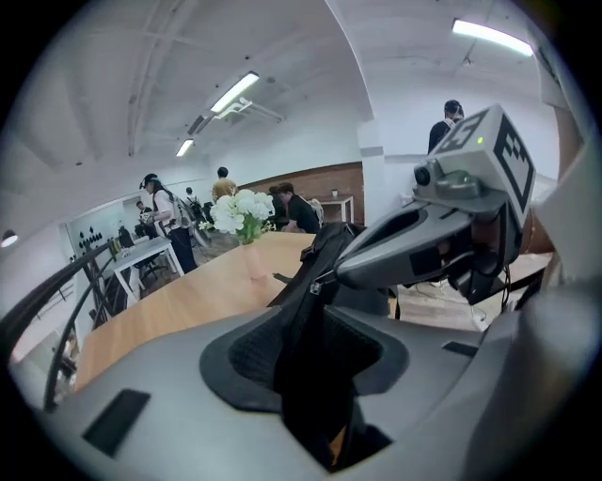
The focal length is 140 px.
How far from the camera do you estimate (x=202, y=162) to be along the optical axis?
4267mm

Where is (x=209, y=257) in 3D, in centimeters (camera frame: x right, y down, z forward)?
(-202.2, 39.7, 278.3)

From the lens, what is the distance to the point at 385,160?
2.176 meters

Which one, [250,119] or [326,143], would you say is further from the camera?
[250,119]

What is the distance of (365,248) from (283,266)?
44.5 cm

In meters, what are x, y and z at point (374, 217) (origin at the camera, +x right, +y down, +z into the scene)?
(1.471, -0.451, 2.657)

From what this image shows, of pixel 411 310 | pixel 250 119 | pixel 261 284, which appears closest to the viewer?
pixel 261 284

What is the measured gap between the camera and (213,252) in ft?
10.022

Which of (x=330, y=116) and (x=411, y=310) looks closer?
(x=411, y=310)

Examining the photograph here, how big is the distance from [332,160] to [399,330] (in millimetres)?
3226

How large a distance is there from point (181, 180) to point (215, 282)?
5.519 meters

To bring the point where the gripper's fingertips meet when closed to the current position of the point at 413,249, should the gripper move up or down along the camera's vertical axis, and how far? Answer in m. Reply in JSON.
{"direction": "up", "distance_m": 0.048}

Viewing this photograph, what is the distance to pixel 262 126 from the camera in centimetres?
301.5

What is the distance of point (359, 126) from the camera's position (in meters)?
2.011

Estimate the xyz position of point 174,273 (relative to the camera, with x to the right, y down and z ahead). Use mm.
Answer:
(-2420, 650, 2136)

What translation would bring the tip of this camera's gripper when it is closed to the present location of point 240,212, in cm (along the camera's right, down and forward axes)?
(-15.5, -11.8, 21.1)

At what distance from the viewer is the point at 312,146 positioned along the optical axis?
9.042ft

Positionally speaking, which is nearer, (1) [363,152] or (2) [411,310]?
(2) [411,310]

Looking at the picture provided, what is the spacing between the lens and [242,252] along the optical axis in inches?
27.42

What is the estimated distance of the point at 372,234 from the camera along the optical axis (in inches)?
5.04

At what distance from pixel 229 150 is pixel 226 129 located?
28.88 inches

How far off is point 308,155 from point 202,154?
4164 millimetres

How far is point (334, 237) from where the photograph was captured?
27.0cm

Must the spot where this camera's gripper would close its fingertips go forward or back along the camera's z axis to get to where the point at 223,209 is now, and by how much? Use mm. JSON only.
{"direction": "forward", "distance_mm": 199}

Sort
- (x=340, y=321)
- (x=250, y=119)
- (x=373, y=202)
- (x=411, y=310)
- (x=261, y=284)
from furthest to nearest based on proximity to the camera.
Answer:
(x=250, y=119) > (x=373, y=202) > (x=411, y=310) > (x=261, y=284) > (x=340, y=321)

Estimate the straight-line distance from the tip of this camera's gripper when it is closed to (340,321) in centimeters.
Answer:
3.9

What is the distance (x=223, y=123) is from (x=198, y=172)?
239.5 centimetres
